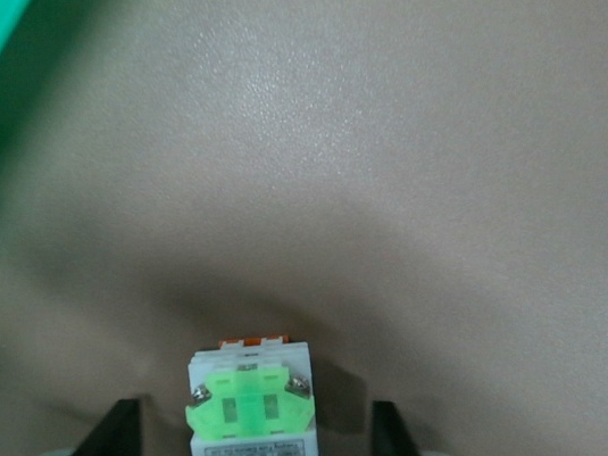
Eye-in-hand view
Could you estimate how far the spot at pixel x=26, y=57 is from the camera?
Its depth is about 13.5 cm.
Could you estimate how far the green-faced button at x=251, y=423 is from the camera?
Its depth is about 13.1 cm.
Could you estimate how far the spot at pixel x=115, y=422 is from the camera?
Its depth is about 12.9 cm.
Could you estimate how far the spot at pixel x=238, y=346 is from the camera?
Its depth is about 14.5 cm.
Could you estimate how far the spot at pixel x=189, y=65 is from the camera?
Its depth is about 13.9 cm.
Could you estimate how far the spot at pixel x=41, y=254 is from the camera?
Its depth is about 14.3 cm.
